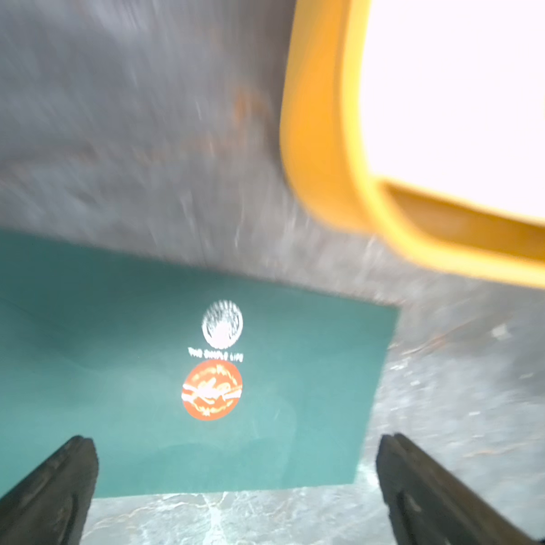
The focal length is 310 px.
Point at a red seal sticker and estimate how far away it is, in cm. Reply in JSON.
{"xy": [212, 384], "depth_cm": 15.5}
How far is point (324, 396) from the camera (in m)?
0.179
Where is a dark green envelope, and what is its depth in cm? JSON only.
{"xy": [67, 326], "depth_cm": 12.8}
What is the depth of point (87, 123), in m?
0.118
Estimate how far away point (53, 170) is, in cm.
11.8
